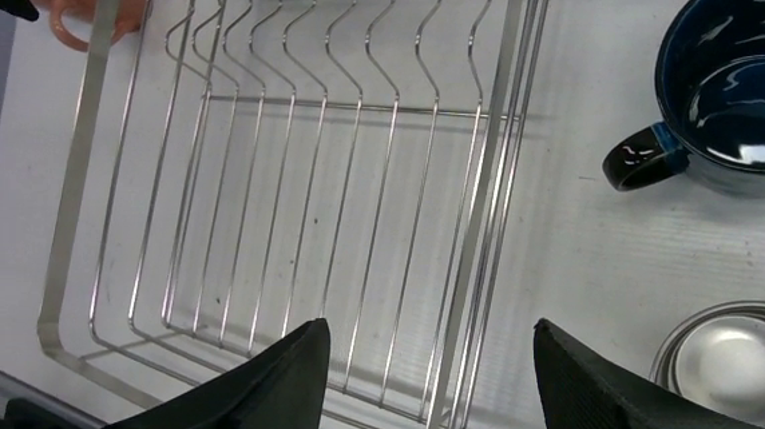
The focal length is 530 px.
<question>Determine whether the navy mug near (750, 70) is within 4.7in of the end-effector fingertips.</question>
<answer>nope</answer>
